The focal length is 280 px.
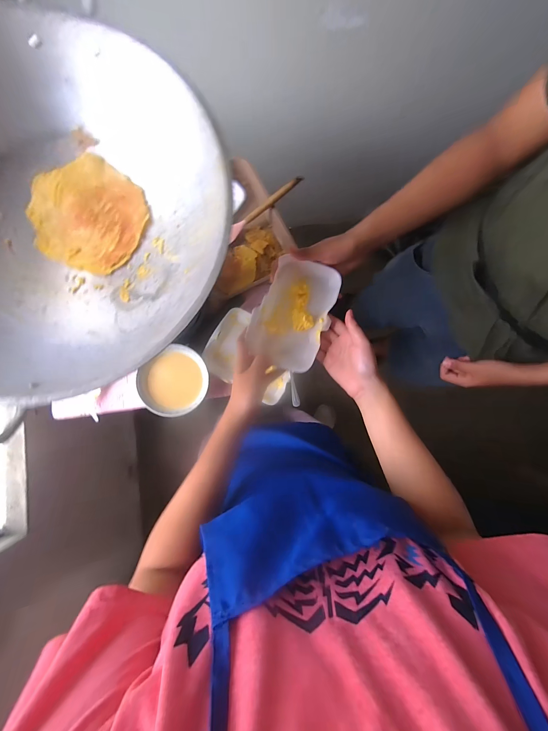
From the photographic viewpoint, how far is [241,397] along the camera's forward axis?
1.354 ft

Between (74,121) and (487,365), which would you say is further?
(487,365)

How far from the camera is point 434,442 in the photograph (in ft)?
5.396

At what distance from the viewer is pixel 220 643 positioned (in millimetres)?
182

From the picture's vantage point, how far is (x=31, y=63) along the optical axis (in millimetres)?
354

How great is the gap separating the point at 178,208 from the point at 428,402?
1687 millimetres

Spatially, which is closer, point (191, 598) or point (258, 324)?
point (191, 598)

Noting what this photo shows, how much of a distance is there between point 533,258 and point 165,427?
1585 mm

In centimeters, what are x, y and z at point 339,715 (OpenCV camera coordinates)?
(3.5, 18.6, 14.8)

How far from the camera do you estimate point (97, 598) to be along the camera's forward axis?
250mm

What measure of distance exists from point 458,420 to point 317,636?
5.394 feet

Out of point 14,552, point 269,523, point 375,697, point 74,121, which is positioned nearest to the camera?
point 375,697

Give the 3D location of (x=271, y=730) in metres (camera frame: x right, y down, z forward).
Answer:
(-0.001, 0.188, 0.144)

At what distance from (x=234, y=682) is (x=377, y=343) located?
1.313 m

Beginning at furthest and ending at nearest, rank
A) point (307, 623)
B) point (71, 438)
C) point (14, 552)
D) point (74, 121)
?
point (71, 438)
point (14, 552)
point (74, 121)
point (307, 623)

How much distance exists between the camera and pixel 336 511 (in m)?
0.265

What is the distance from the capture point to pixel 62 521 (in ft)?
2.644

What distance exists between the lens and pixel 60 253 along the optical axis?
0.415 m

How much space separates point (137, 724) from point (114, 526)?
1108mm

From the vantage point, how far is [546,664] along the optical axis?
0.557 ft

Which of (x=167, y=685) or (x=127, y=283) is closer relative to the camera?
(x=167, y=685)

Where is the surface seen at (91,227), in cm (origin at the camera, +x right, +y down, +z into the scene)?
(-27.3, -20.6, 41.8)

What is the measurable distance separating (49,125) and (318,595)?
645 mm
